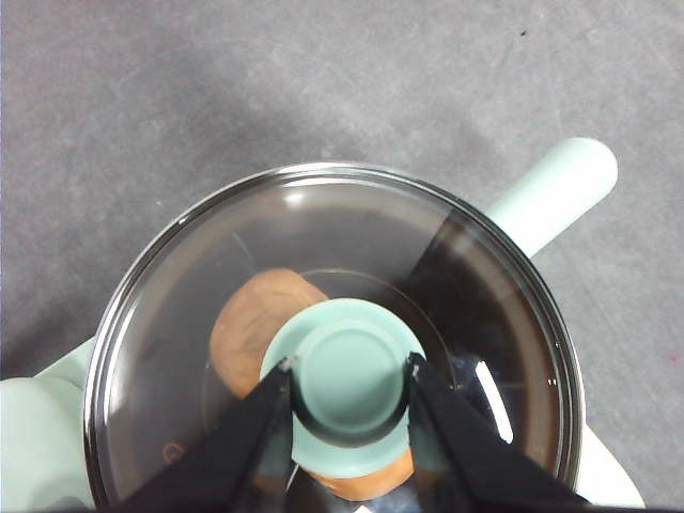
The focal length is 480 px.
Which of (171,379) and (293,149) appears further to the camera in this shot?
(293,149)

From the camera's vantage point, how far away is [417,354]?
0.121 m

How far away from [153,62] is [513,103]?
26.5cm

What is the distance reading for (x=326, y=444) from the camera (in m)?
0.123

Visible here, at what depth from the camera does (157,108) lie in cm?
34.1

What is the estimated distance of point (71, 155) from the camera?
32.8 cm

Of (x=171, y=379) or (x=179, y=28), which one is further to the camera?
(x=179, y=28)

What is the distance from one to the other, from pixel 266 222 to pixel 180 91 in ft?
0.708

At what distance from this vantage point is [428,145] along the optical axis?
0.348m

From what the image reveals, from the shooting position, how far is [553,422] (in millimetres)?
169

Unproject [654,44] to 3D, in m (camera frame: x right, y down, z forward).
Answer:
(0.242, -0.169, 0.385)

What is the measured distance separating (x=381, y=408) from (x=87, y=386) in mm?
101

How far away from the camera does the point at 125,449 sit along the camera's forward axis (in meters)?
0.158

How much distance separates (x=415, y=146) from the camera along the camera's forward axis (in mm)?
347

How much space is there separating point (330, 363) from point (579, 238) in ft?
0.906

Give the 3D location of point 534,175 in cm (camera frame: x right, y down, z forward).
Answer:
(8.4, -3.7, 22.0)

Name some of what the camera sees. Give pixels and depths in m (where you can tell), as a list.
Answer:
- orange-brown potato [257,321]: 0.180 m
- glass [214,267]

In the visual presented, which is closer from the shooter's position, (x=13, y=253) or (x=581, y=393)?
(x=581, y=393)
